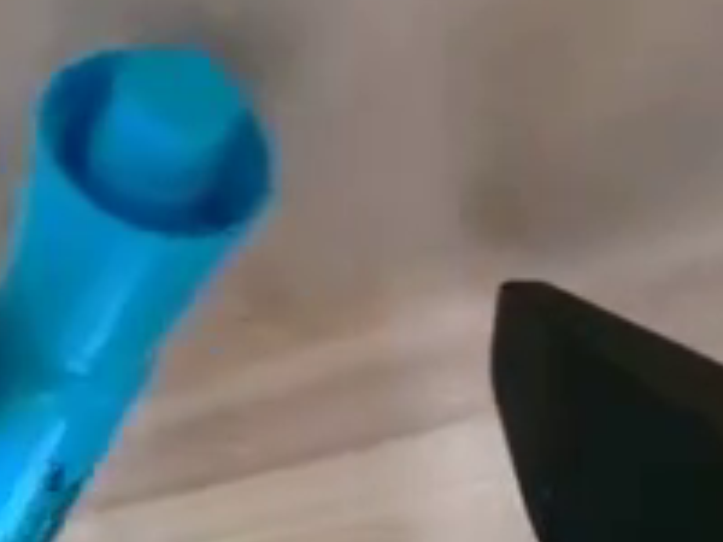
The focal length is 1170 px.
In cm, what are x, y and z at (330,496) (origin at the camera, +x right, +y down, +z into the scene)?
(-0.5, 2.8, 15.0)

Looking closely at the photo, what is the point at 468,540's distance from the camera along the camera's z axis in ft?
0.54

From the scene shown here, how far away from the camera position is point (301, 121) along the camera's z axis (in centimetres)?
9.4

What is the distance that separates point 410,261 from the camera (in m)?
0.11

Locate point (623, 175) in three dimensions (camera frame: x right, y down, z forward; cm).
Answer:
(2.1, -0.8, 10.2)

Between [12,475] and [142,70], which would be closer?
[142,70]

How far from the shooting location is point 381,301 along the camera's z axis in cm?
11.6

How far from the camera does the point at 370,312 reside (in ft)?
0.38

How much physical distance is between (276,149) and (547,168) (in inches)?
0.88

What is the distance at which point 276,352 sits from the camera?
0.402 ft

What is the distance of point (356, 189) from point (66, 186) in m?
0.03

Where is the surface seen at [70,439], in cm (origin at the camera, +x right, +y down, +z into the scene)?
(-2.5, 1.5, 10.0)

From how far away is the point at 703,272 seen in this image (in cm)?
11.5

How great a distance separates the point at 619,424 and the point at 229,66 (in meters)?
0.04

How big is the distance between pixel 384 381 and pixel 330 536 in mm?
40

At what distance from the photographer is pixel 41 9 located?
0.266 feet

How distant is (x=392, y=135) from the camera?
0.315 feet

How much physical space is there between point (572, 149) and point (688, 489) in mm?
29
